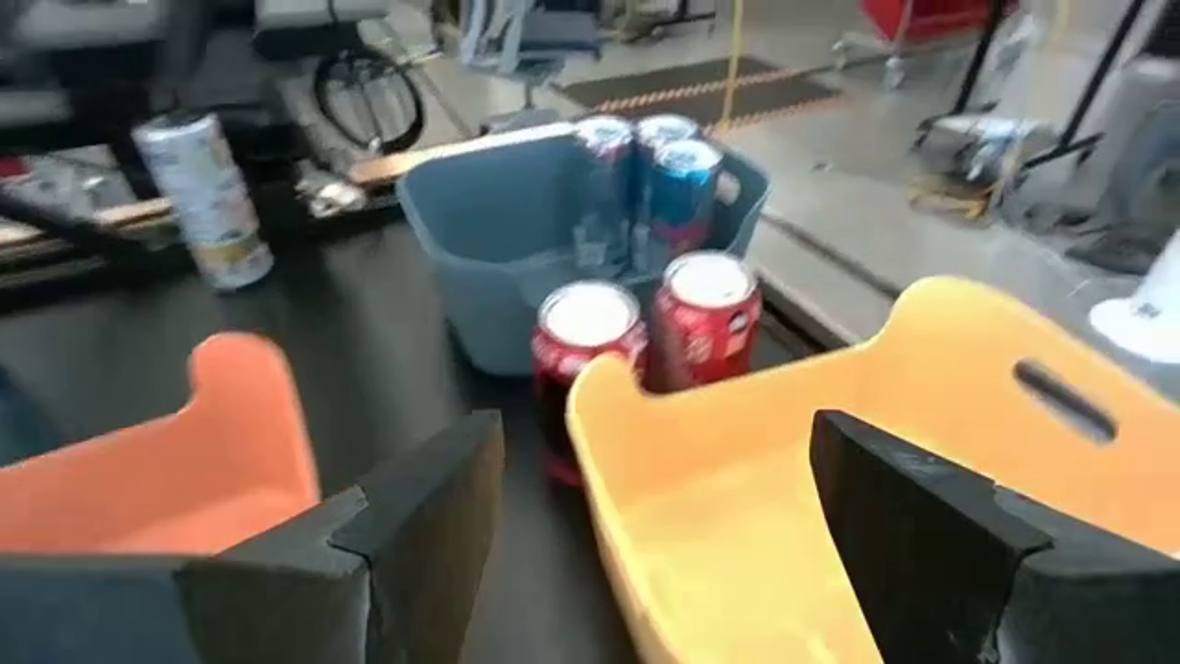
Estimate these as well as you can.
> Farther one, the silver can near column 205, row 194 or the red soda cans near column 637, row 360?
the silver can
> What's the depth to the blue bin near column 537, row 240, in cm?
about 58.5 centimeters
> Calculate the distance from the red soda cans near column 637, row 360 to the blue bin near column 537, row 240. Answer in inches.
about 11.2 inches
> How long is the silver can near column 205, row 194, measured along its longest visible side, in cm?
about 15.4 centimeters
